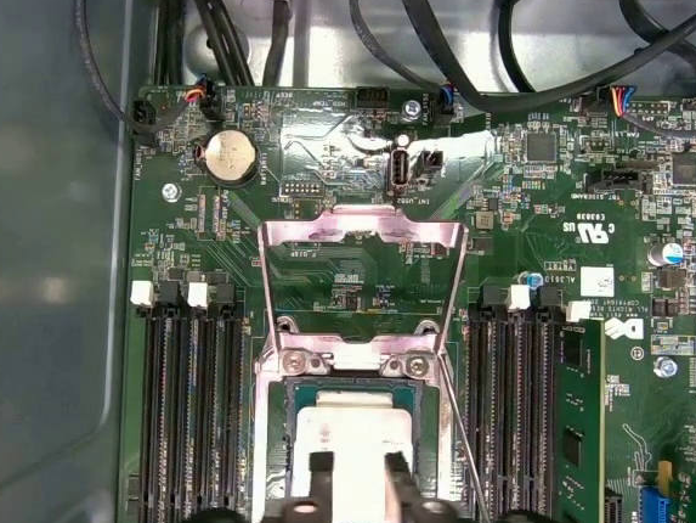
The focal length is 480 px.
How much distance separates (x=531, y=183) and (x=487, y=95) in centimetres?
3.9

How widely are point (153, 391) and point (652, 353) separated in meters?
0.194

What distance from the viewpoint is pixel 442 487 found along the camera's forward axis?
18.2cm

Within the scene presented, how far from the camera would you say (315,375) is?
18.1cm

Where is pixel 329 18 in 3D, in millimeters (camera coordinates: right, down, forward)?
(-8, -105, 211)

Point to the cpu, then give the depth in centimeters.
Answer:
(363, 420), 17.7 centimeters

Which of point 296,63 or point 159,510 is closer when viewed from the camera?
point 159,510

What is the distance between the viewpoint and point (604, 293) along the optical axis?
0.626 feet

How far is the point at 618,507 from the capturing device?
0.576 feet

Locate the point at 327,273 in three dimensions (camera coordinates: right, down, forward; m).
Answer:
(-0.008, 0.005, 0.189)

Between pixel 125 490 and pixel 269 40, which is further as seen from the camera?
pixel 269 40

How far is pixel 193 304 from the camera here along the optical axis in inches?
6.68

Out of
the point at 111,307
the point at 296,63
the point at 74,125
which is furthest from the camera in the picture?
the point at 296,63

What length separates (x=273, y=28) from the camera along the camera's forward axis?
21.1 centimetres

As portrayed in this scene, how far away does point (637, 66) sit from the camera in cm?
18.5

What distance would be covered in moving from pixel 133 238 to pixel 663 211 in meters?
0.210

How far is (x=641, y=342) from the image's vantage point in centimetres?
19.0

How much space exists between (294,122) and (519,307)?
0.111m
